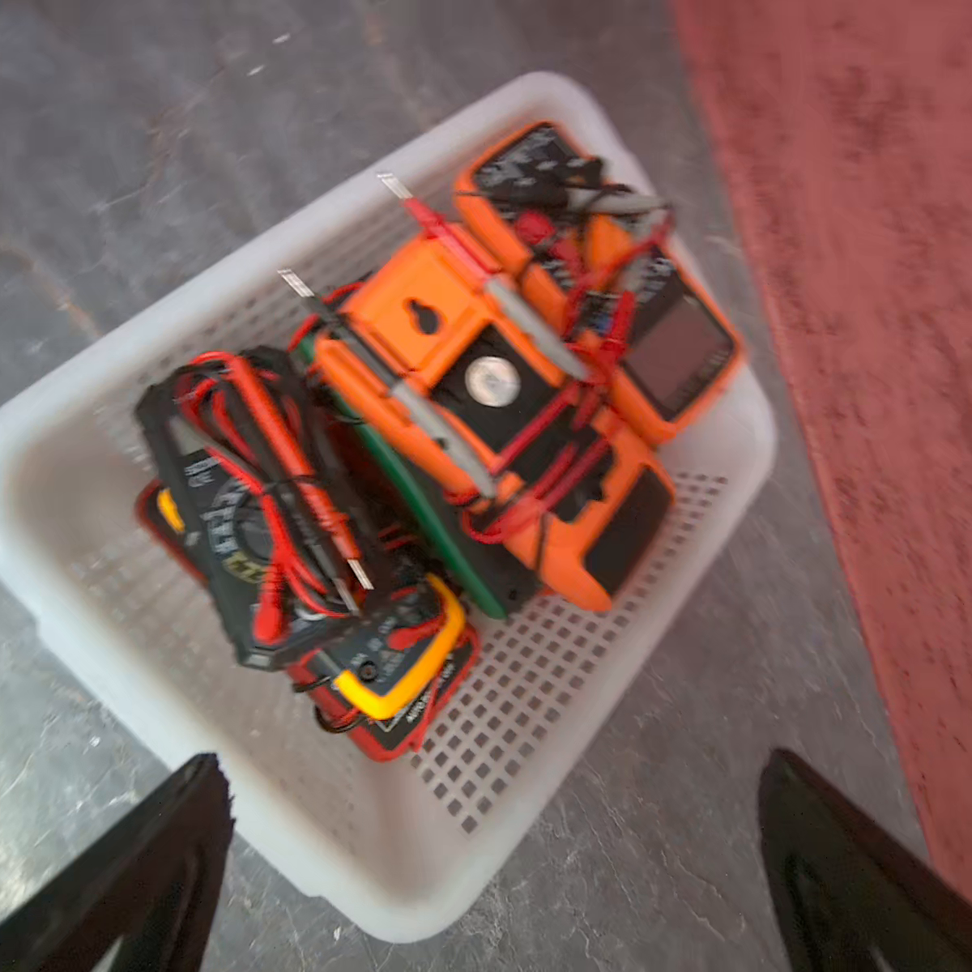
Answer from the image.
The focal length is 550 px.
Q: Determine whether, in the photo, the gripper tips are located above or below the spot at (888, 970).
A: Above
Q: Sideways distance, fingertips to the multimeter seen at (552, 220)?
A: 0.030 metres right
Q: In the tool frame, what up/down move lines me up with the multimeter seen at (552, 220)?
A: 0.073 metres up
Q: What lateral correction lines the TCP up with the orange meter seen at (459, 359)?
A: 0.013 metres left
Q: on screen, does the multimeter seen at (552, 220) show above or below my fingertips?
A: Above
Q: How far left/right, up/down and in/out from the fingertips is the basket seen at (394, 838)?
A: 0.047 metres left, then 0.185 metres down, then 0.105 metres forward
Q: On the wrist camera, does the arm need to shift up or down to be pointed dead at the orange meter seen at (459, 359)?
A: Up
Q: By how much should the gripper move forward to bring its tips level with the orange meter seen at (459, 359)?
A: 0.165 metres
